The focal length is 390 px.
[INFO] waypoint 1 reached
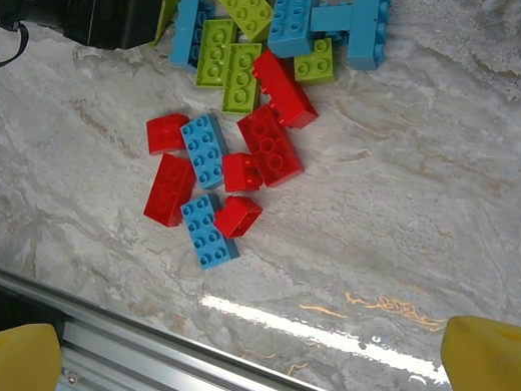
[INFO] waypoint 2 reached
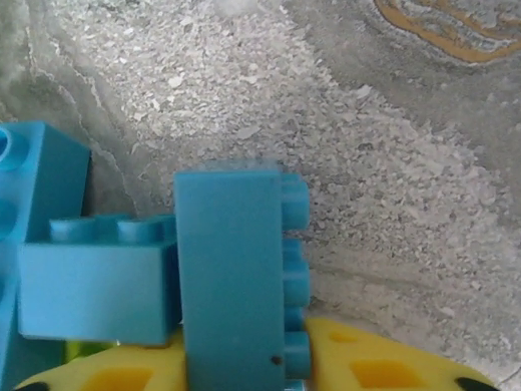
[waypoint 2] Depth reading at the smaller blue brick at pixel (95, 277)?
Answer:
approx. 77 mm
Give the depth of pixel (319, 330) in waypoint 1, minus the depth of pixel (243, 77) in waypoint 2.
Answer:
235 mm
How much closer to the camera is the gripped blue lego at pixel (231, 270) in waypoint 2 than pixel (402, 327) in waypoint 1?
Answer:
236 mm
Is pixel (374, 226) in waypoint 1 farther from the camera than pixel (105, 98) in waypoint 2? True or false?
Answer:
true
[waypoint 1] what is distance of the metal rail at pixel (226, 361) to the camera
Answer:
approx. 366 mm
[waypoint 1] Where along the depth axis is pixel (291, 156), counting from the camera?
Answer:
approx. 323 mm
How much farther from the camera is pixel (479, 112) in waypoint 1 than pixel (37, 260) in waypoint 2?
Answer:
213 mm
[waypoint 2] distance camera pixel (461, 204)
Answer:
approx. 94 mm
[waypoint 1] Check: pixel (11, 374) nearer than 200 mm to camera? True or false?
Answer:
true
